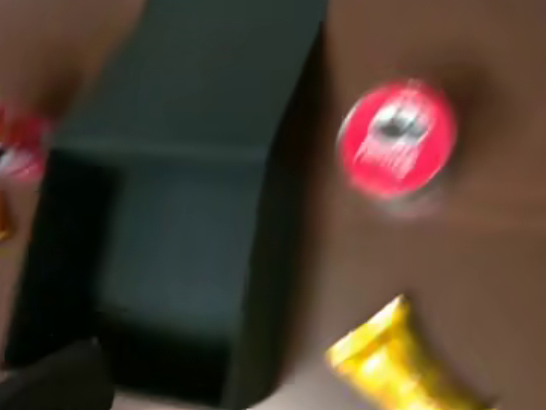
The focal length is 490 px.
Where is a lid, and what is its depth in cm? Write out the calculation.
Pixel: (398, 130)
Opposite edges: (342, 161), (452, 115)
Size in the image = sqrt((452 - 342)^2 + (161 - 115)^2) = 119 px
Real size: about 7.5 cm
Distance from the camera = focal length * real size / size in the image = 490 * 7.5 / 119 = 30.9 cm
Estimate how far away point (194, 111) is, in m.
0.396
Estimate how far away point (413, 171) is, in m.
0.307
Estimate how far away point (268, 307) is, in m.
0.374
